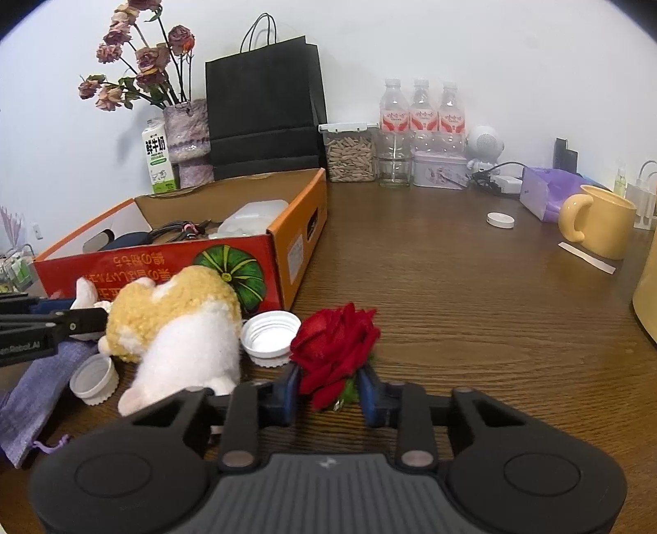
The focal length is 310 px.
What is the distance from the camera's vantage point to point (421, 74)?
526mm

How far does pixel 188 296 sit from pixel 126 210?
0.370 m

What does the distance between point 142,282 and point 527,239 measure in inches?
16.60

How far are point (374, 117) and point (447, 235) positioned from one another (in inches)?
16.98

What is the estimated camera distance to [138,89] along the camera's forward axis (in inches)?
21.36

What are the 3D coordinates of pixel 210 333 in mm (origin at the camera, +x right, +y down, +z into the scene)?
(-63, 20, 151)

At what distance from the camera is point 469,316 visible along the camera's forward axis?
8.52 inches

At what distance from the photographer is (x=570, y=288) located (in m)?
0.233

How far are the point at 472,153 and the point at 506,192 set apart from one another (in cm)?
11.9

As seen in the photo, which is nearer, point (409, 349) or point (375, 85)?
point (409, 349)

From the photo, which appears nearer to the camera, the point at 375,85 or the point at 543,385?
the point at 543,385

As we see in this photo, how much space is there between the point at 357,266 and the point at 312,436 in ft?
0.596

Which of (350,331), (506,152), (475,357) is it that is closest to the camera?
(350,331)

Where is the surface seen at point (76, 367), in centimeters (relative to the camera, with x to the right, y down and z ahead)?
(-18.8, 5.3, 16.4)

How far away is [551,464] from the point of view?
0.044 metres

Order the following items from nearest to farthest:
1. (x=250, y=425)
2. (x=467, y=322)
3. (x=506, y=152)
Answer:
(x=250, y=425), (x=467, y=322), (x=506, y=152)

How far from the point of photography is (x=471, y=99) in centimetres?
52.9

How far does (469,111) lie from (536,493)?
2.416 ft

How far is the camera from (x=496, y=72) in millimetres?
474

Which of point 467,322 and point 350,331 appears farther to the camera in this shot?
point 467,322

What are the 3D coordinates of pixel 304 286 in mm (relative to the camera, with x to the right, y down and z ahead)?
(-23, -8, 272)

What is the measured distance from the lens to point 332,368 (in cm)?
13.1

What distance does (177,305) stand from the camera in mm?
162
